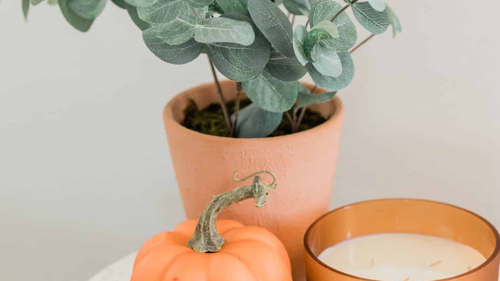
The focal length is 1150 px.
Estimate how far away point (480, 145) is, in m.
0.962
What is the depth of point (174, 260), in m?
0.750
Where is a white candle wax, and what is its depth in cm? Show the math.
Position in the image: (402, 257)
Edges: (319, 255), (484, 259)
Span in the image = √((484 − 319)² + (259 − 255)²) = 165 px
Actual span ≈ 11.4 cm
Depth = focal length × actual span ÷ span in the image = 1150 × 11.4 ÷ 165 = 79.5 cm
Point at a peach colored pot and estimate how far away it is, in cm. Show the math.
Position in the image: (250, 156)
Edges: (165, 126), (329, 205)
Span in the image = √((329 − 165)² + (205 − 126)²) = 182 px
Actual span ≈ 12.8 cm
Depth = focal length × actual span ÷ span in the image = 1150 × 12.8 ÷ 182 = 80.9 cm
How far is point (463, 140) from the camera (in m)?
0.969
